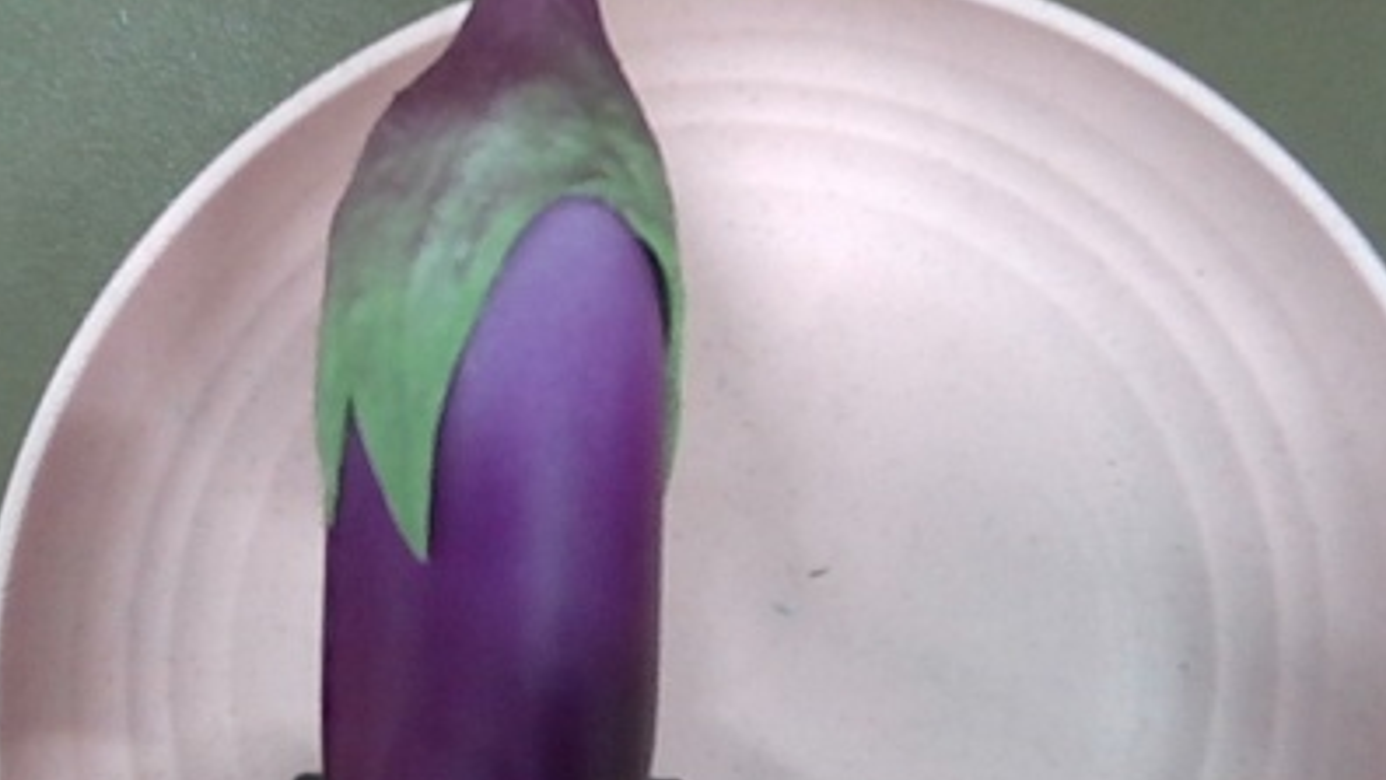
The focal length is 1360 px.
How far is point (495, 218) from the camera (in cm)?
12.1
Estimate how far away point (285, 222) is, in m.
0.176
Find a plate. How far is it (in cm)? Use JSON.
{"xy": [1093, 652], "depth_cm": 19.3}
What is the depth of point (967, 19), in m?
0.168
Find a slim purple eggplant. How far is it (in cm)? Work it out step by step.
Location: (502, 250)
Edges: (332, 514), (660, 525)
Size in pixels = sqrt((660 - 332)**2 + (525 - 514)**2) = 328 px
Physical size ~ 3.1 cm
Distance = focal length * physical size / size in pixels = 1360 * 3.1 / 328 = 12.9 cm
